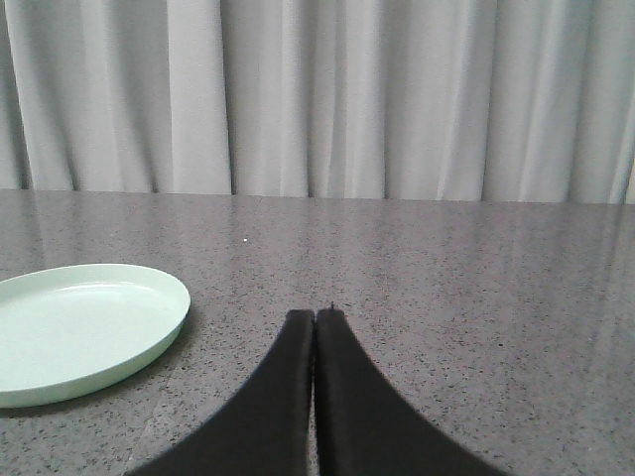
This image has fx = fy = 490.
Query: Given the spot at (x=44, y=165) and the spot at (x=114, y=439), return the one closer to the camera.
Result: The spot at (x=114, y=439)
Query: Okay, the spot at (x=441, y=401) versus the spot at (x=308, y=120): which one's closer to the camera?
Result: The spot at (x=441, y=401)
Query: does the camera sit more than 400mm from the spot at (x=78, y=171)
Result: Yes
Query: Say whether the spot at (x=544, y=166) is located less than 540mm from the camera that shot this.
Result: No
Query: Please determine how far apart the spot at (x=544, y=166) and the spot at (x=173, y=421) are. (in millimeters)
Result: 674mm
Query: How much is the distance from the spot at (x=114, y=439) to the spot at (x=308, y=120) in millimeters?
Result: 577mm
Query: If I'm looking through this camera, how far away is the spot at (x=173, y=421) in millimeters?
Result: 285mm
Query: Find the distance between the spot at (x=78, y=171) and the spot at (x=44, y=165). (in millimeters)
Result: 50mm
